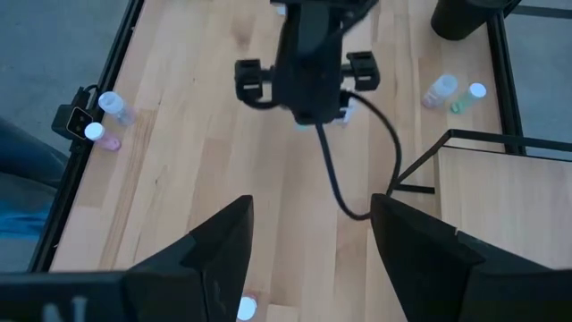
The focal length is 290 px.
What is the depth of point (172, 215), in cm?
45.7
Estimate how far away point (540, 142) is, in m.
0.315
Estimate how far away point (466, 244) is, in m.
0.069
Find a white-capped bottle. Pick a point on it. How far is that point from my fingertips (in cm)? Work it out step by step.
Where the fingertips would meet: pixel (313, 208), depth ≈ 10.9 cm
White-capped bottle: pixel (112, 103), depth ≈ 45.2 cm
Forward = object depth − fingertip depth = 45.2 − 10.9 = 34.3 cm
Right of the fingertips ≈ -28.3 cm
Down from the fingertips ≈ -10.6 cm
Straight-line distance = √(forward² + right² + down²) = √(34.3² + (-28.3)² + (-10.6)²) = 45.7 cm
